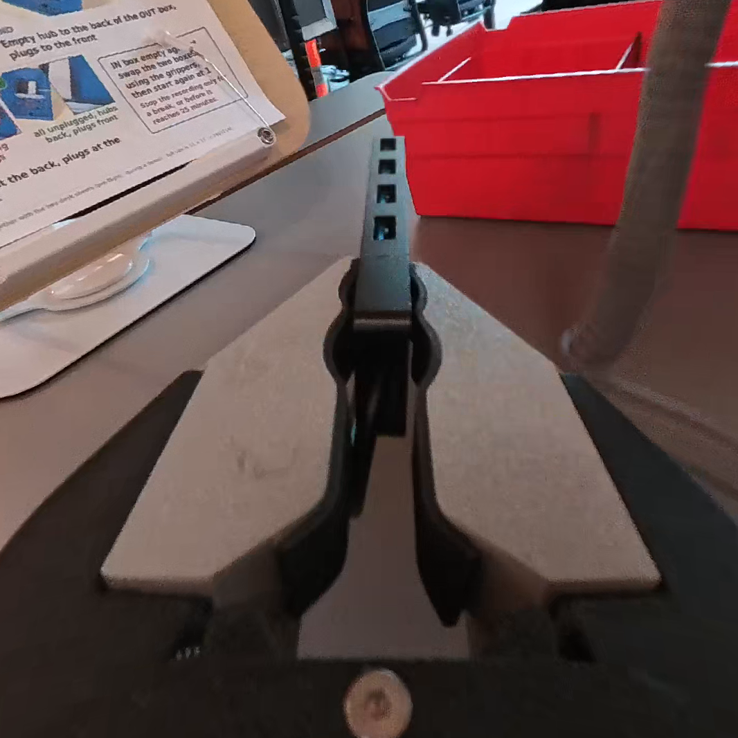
The depth of the black USB hub at (385,200) exceeds that of the surface at (401,400) by 1.5 inches.
The distance between the lens and the surface at (291,446) is 3.3 inches.
The estimated depth of the surface at (521,374) from the camera is 3.7 inches.
In this photo, of the surface at (205,68) and the surface at (655,359), the one closer to the camera is the surface at (655,359).
From the viewpoint of this photo, the surface at (454,545) is 2.8 inches away.
The distance from the camera to the surface at (355,542) is 8.9 inches.
In the real scene, the surface at (521,374) and the black USB hub at (385,200) are separated by 3.2 inches, point to point.
